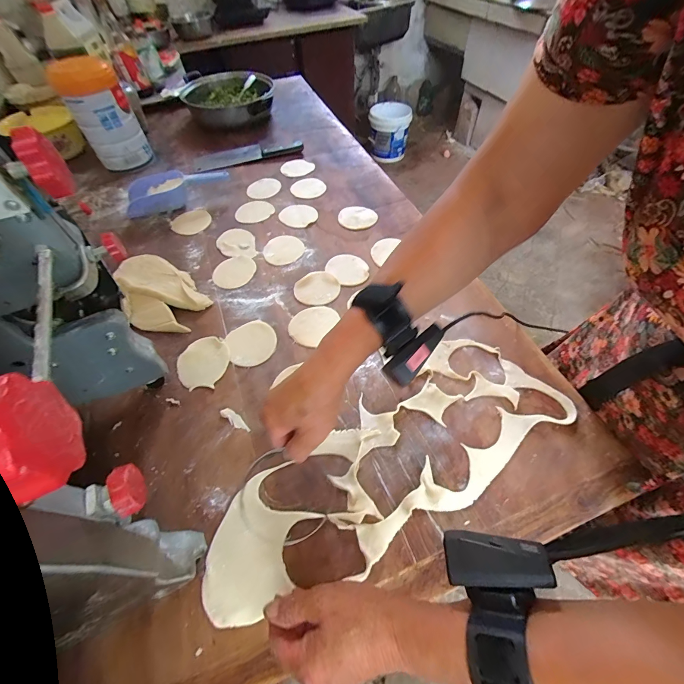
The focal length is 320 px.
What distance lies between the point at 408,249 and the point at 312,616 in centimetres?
31.7

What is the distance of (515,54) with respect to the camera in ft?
4.740

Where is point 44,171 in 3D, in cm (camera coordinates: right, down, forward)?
(-21.2, -12.2, 23.1)

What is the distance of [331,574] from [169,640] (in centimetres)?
16.8

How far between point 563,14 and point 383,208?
53.1 centimetres

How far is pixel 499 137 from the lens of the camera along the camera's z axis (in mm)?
257

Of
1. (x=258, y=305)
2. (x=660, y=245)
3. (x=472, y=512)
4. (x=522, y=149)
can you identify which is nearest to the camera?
(x=660, y=245)

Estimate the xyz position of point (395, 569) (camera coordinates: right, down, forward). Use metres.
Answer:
(0.057, 0.245, 0.349)

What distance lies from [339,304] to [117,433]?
0.375m

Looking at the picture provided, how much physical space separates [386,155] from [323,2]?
28.79 inches

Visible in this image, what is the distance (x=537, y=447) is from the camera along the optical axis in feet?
1.380

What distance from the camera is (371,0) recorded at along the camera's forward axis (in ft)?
5.319

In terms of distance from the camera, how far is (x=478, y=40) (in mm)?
1633

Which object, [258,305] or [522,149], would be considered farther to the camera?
[258,305]

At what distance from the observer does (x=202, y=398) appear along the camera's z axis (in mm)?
465

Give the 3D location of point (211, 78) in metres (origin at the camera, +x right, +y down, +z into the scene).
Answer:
(-0.394, -0.799, 0.984)

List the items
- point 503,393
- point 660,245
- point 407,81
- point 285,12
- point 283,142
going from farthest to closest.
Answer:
1. point 407,81
2. point 285,12
3. point 283,142
4. point 503,393
5. point 660,245

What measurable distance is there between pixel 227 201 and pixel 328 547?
0.703 metres

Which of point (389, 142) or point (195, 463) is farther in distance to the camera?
point (389, 142)

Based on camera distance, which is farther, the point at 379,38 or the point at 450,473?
the point at 379,38

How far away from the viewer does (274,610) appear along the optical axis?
0.904 ft

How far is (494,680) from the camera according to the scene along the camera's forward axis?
7.64 inches

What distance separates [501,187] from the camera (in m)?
0.271
